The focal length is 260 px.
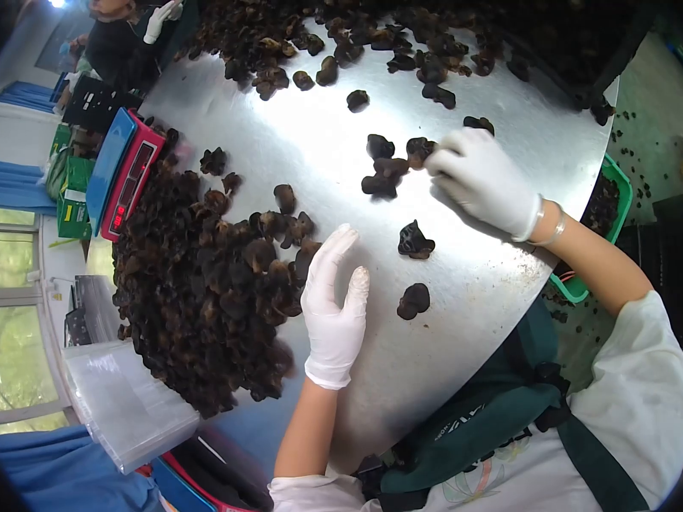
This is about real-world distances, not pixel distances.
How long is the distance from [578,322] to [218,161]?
4.777 feet

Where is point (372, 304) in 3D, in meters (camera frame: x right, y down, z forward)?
(0.038, 0.059, 0.317)

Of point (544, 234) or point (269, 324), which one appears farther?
point (269, 324)

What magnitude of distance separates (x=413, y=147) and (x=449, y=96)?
0.334 feet

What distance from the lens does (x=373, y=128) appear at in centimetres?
32.5

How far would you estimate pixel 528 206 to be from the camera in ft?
0.68

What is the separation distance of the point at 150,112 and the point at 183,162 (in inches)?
13.99

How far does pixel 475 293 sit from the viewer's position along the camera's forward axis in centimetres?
27.4

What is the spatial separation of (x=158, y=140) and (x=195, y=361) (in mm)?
474

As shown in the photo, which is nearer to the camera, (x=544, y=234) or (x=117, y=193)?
(x=544, y=234)

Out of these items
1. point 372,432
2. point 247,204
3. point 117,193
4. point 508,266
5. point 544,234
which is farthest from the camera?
point 117,193

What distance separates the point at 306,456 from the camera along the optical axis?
258mm

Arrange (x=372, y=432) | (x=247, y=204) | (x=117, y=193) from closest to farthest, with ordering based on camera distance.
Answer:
(x=372, y=432) < (x=247, y=204) < (x=117, y=193)

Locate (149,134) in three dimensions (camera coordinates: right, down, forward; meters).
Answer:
(-0.430, -0.273, 0.423)

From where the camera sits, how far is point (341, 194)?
33.4 cm

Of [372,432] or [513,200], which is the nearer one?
[513,200]

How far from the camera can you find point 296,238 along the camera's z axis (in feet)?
1.07

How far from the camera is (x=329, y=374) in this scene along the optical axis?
24.9 cm

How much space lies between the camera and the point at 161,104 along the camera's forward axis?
0.52 meters

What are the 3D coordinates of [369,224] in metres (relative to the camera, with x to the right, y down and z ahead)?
(0.034, -0.038, 0.322)

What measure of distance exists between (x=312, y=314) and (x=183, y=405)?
419 mm

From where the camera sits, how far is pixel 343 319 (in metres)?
0.24

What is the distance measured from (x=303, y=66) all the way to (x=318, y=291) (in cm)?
37.9
